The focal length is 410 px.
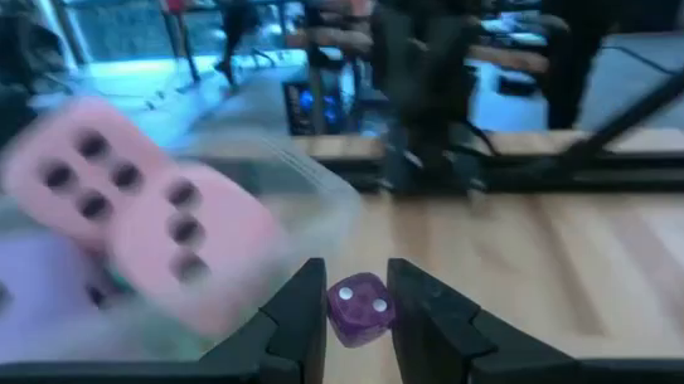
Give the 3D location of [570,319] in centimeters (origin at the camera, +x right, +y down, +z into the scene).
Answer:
(18.6, 10.4, 33.6)

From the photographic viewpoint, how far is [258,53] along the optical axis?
14.420 feet

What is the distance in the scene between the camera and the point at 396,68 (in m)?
0.28

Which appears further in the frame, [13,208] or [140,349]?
[13,208]

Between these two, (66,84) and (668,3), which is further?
(66,84)

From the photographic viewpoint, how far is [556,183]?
493 mm

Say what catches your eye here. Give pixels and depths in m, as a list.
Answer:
- tiny purple die [359,309]: 0.094 m

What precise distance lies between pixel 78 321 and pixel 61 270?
0.03 meters

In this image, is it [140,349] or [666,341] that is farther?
[666,341]

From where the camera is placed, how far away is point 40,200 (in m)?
0.22

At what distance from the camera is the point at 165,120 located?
11.157ft

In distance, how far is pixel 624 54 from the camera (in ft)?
12.42

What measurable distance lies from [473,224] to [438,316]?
0.41m

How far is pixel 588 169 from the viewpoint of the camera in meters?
0.50

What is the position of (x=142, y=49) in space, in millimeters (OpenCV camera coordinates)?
(-2332, -1666, 4697)

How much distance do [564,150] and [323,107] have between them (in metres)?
1.46

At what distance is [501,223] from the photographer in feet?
1.50

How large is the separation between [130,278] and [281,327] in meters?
0.18
